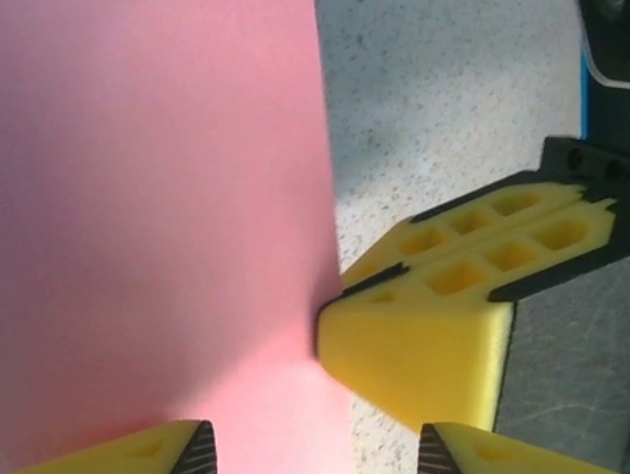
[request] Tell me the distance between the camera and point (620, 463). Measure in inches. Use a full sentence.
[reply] Measured from the camera, point (620, 463) is 5 inches away.
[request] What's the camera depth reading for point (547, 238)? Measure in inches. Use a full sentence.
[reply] Point (547, 238) sits 5 inches from the camera.
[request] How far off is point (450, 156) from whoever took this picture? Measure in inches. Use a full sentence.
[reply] Point (450, 156) sits 11 inches from the camera.
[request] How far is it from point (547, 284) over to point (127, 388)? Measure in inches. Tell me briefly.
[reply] Straight-line distance, point (547, 284) to point (127, 388): 3 inches.
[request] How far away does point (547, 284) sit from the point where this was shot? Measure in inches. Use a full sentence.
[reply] From the look of it, point (547, 284) is 4 inches from the camera.
